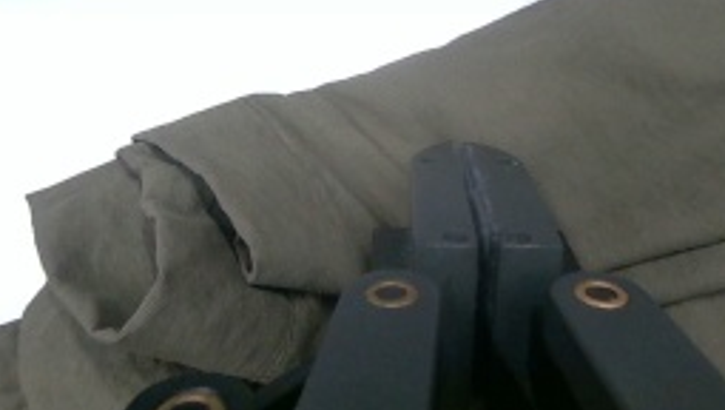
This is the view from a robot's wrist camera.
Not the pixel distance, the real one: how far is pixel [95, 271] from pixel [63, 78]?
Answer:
6.2 centimeters
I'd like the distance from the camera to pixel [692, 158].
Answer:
11.0 centimeters
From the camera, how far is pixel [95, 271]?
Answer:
9.7 centimeters
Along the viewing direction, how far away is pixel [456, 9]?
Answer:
12.7 centimeters
